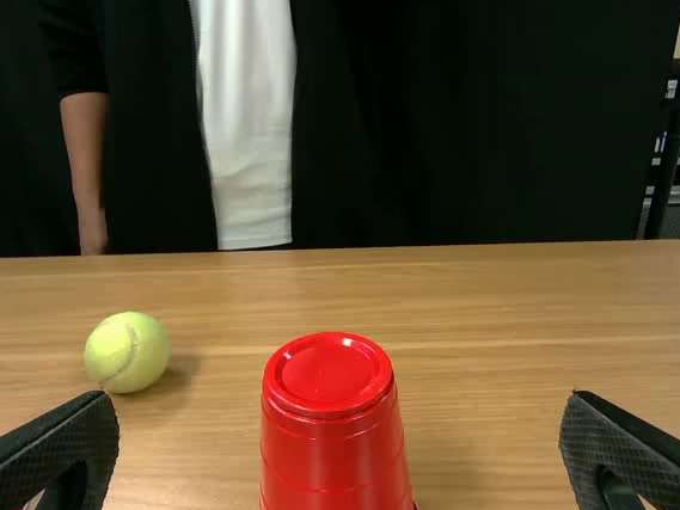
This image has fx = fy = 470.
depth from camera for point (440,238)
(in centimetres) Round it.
Close to 78 centimetres.

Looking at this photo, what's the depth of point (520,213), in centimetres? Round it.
Roughly 80 centimetres from the viewpoint.

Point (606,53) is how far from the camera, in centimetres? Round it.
I'd say 74 centimetres.

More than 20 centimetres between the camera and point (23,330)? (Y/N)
Y

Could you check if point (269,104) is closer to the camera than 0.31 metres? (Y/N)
N

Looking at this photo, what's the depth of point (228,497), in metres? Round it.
About 0.29 metres.

